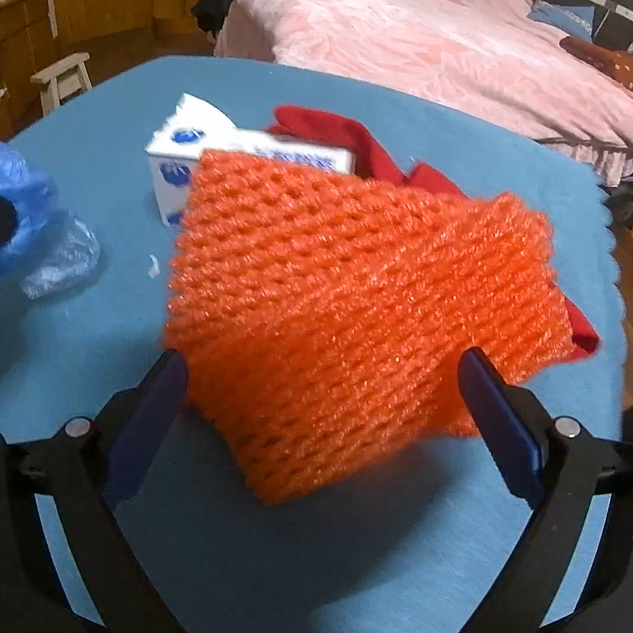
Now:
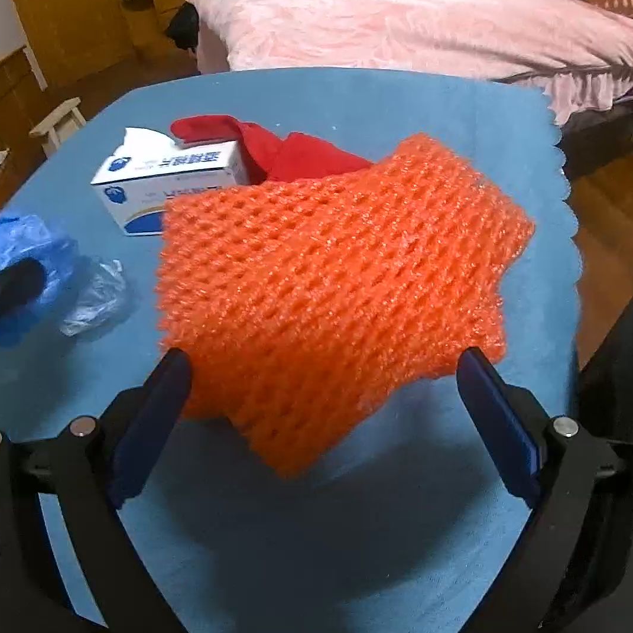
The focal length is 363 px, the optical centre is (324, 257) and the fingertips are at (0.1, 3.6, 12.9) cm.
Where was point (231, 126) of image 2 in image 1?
[353, 132]
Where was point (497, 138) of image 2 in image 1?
[560, 207]
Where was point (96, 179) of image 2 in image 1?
[153, 148]
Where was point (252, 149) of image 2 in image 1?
[376, 169]
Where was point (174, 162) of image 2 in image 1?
[272, 155]
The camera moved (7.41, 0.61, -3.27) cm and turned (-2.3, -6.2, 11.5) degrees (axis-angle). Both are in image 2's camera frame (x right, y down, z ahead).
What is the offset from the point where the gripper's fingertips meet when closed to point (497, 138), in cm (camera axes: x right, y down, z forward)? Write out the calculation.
In image 1: (560, 207)
Lens distortion: too large to triangulate
Estimated depth ≈ 27.0 cm
Right of the camera ≈ 14.7 cm
Down from the camera ≈ -10.1 cm
From the fingertips = (right, down, depth) − fingertips = (14.7, -10.1, 27.0) − (0.1, 3.6, 12.9) = (14.6, -13.7, 14.1) cm
Between the fingers? no
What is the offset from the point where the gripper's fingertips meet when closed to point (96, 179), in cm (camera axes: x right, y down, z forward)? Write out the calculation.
In image 1: (153, 148)
Lens distortion: too large to triangulate
Estimated depth ≈ 20.4 cm
Right of the camera ≈ -15.2 cm
Down from the camera ≈ -5.2 cm
From the fingertips = (right, down, depth) − fingertips = (-15.2, -5.2, 20.4) − (0.1, 3.6, 12.9) = (-15.3, -8.8, 7.5) cm
Between the fingers? no
